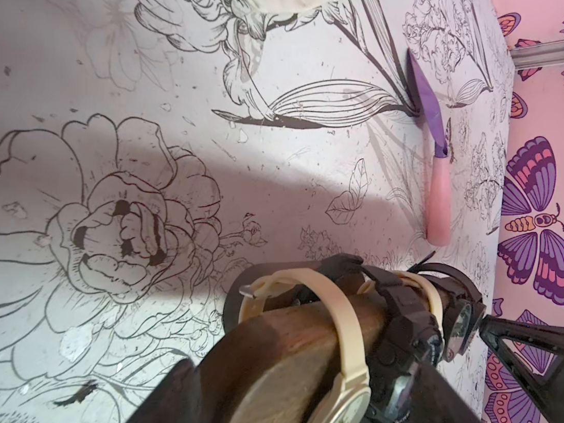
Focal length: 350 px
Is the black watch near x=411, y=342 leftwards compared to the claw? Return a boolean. False
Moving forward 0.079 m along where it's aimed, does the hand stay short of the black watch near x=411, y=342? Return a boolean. False
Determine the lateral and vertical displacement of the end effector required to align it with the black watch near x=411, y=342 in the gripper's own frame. 0.045 m right and 0.039 m down
